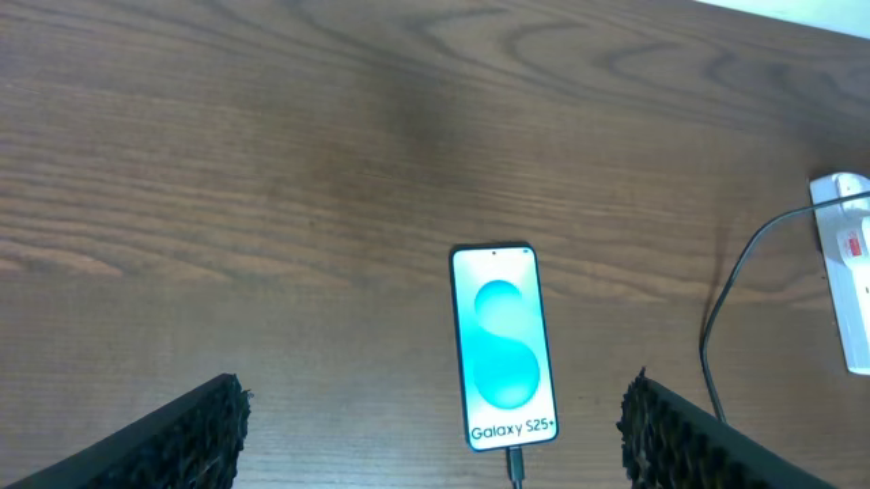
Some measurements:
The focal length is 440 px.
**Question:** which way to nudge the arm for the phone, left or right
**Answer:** Right

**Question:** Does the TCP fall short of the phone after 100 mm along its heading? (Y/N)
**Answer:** Y

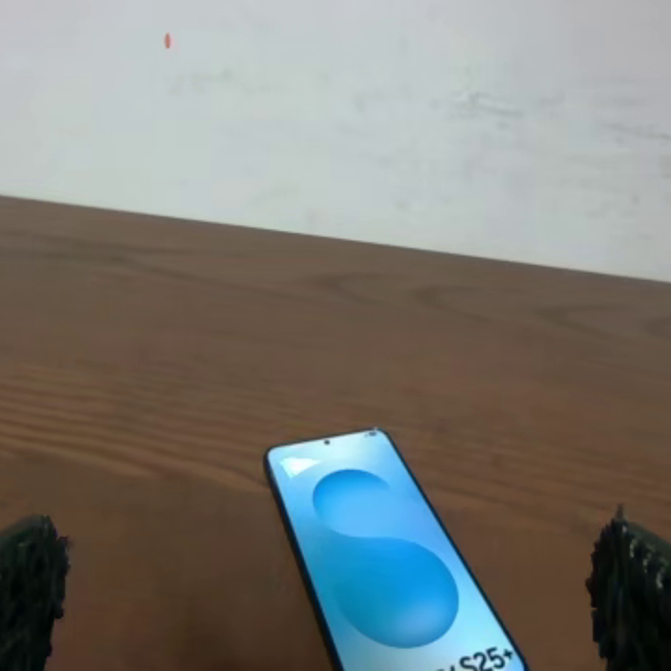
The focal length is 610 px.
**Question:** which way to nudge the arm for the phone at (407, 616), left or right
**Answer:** Right

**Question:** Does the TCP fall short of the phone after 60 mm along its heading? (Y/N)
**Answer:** Y

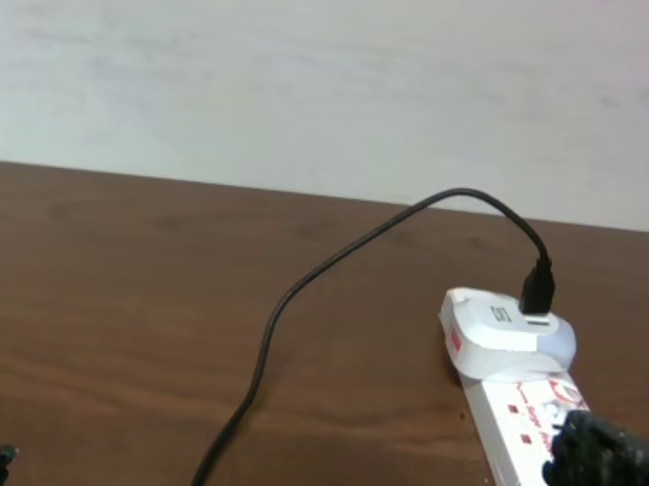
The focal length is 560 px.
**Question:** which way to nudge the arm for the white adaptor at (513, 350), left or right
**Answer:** Right

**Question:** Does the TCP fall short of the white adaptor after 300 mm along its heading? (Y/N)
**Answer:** N

